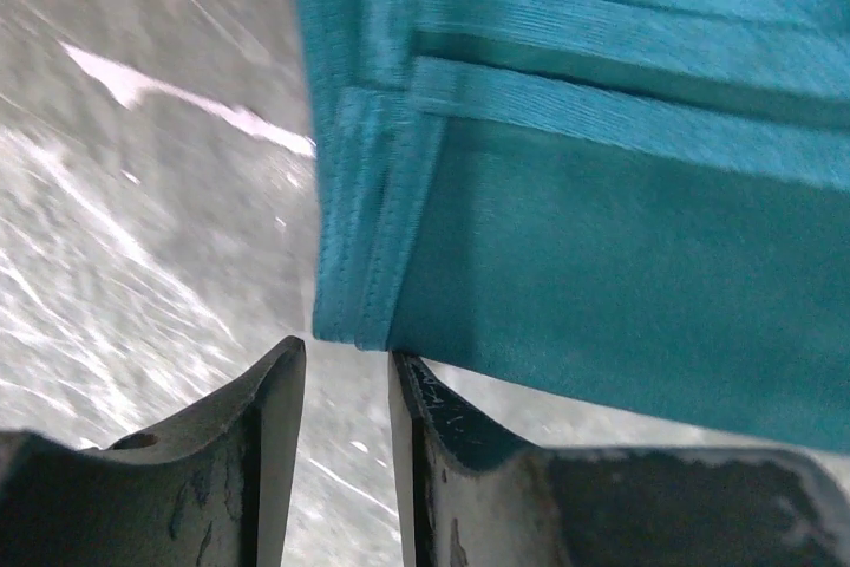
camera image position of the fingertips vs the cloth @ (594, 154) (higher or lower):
lower
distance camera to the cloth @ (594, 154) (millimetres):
99
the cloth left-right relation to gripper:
right
